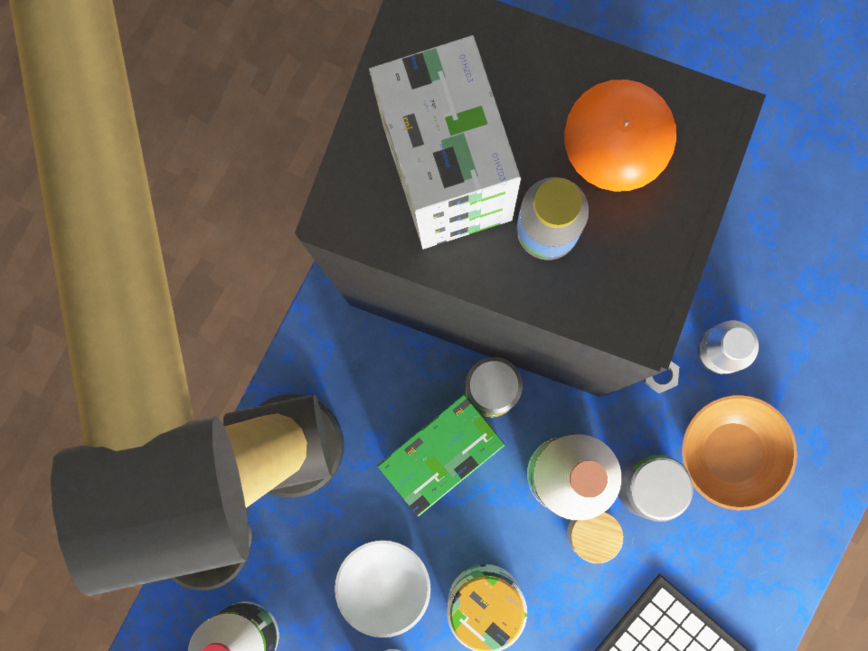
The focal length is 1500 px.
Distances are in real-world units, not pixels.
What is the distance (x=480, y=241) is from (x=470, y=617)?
18.20 inches

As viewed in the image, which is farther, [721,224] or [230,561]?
[721,224]

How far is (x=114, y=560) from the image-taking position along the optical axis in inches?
30.11

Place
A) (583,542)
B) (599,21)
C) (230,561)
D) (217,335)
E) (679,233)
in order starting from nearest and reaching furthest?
(230,561) < (679,233) < (583,542) < (599,21) < (217,335)

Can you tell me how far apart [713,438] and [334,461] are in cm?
38.3

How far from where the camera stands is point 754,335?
1452 millimetres

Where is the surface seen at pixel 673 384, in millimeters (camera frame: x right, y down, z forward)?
(240, 60, 1506)

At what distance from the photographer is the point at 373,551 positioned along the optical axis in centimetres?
150.1

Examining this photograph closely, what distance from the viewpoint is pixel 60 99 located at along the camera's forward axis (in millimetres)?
846

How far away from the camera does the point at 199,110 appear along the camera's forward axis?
238.6cm

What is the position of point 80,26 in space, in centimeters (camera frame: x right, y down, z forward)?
(-20.4, -17.2, 86.4)

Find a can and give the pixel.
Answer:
[494,386]

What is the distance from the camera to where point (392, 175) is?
1.069 meters

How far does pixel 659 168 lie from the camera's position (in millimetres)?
1017

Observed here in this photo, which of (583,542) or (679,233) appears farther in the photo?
(583,542)

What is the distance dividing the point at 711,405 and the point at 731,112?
18.94 inches

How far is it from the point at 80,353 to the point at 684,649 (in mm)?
868

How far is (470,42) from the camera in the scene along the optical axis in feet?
2.975
